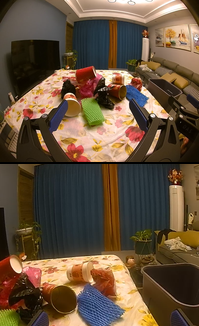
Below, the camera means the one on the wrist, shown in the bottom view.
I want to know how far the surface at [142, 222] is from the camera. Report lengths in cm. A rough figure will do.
339
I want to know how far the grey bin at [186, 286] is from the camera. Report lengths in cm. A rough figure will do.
45
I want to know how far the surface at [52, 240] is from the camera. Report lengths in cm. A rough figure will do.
345
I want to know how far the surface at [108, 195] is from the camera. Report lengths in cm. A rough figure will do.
330
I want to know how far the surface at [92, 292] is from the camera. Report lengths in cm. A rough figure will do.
37
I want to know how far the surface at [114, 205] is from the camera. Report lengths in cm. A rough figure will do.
333
